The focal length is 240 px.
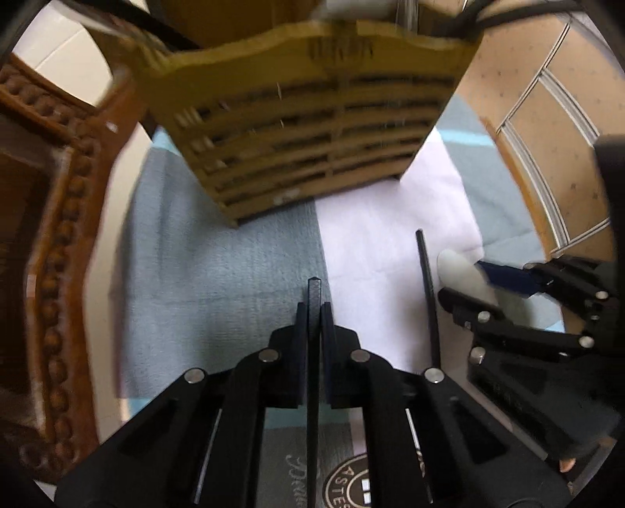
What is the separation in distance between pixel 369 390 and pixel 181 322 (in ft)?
0.32

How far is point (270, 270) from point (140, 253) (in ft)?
0.27

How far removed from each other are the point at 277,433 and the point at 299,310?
6.5cm

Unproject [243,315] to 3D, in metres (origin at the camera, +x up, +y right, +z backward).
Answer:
(-0.033, -0.034, -0.111)

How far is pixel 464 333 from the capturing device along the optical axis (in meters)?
0.11

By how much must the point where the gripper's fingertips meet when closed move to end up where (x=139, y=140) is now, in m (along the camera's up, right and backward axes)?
(0.124, -0.143, -0.013)

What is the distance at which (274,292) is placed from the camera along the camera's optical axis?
116mm

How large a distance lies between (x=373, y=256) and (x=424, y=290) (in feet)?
0.11

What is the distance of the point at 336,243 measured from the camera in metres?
0.12

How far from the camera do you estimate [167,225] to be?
0.13 m

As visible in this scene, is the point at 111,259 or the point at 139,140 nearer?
the point at 111,259

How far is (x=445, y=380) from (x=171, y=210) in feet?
0.53

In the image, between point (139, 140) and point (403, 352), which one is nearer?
point (403, 352)

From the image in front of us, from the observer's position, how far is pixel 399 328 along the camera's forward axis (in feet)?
0.36

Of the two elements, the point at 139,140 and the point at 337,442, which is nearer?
the point at 337,442

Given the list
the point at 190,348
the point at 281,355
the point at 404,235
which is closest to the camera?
the point at 281,355

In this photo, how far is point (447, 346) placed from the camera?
0.351 feet

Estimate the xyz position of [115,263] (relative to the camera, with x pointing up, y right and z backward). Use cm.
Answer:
(-1.0, -12.5, -11.3)

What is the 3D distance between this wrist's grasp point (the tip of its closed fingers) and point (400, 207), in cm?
7.7

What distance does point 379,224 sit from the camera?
127 millimetres

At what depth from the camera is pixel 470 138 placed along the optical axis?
0.478 feet

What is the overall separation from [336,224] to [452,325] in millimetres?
86

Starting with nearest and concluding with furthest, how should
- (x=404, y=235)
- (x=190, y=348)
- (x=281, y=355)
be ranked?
1. (x=281, y=355)
2. (x=190, y=348)
3. (x=404, y=235)

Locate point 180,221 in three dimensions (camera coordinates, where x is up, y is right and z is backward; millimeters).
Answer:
(16, -80, -128)

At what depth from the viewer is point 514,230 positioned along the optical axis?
124 mm

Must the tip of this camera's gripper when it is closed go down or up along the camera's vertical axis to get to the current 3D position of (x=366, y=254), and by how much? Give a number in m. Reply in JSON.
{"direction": "up", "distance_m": 0.031}

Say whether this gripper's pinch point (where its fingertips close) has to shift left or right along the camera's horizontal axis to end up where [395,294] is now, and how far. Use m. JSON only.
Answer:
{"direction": "right", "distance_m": 0.041}
